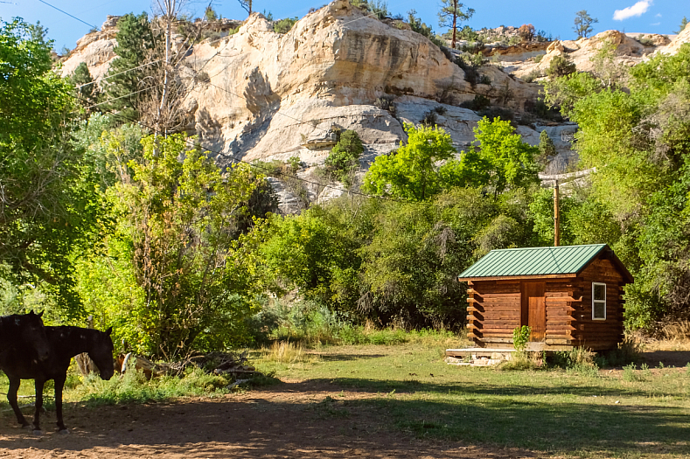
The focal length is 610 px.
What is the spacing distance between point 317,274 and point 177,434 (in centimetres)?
2487

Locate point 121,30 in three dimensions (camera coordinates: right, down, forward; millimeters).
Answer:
(-18648, -16678, 50384)

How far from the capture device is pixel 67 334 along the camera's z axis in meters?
8.56

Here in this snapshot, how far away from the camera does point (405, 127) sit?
4187cm

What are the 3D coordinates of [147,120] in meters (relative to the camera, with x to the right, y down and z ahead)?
(-9.79, -5.42, 29.95)

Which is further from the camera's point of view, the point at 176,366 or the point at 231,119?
the point at 231,119

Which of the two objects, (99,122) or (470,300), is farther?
(99,122)

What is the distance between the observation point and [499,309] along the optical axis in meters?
20.6

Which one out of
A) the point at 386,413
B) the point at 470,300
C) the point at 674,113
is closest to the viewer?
the point at 386,413

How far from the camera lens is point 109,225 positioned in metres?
11.4

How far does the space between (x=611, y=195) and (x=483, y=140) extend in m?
13.9

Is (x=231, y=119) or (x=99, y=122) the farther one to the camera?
(x=231, y=119)

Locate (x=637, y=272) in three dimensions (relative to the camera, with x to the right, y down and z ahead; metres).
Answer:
(12.93, 1.88, 27.05)

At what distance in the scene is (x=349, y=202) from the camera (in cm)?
3800

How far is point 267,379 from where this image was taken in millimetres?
14023

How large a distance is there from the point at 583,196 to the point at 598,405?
76.2ft

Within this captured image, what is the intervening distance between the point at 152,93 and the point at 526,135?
41.3m

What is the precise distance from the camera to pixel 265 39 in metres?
62.7

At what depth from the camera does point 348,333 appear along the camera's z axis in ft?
89.6

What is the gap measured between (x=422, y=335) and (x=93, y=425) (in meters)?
20.7

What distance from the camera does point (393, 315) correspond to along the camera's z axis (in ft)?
103

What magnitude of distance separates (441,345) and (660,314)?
992 cm

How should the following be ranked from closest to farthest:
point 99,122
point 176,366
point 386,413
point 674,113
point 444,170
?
point 386,413 < point 176,366 < point 674,113 < point 99,122 < point 444,170
